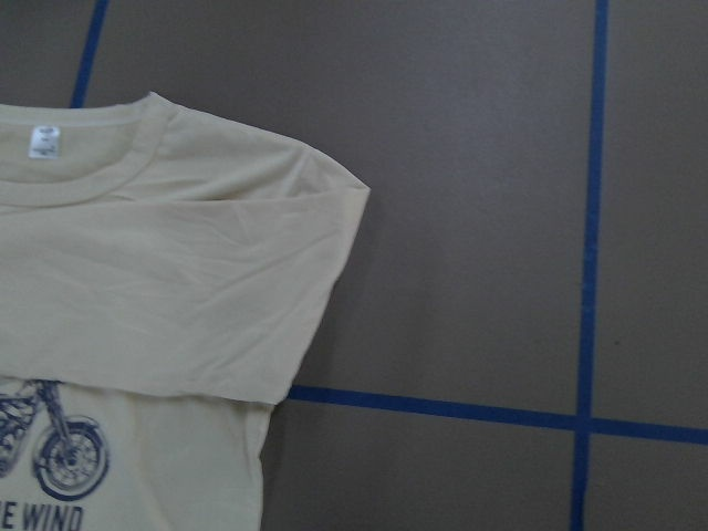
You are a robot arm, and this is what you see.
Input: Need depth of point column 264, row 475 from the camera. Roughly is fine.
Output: 342 mm
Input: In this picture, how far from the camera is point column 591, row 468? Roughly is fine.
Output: 341 mm
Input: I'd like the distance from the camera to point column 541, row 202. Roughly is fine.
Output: 376 mm
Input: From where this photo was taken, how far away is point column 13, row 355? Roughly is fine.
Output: 357 mm
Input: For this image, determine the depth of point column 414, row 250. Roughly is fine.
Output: 371 mm
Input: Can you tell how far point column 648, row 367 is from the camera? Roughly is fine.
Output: 353 mm
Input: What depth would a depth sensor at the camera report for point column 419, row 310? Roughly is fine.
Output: 362 mm
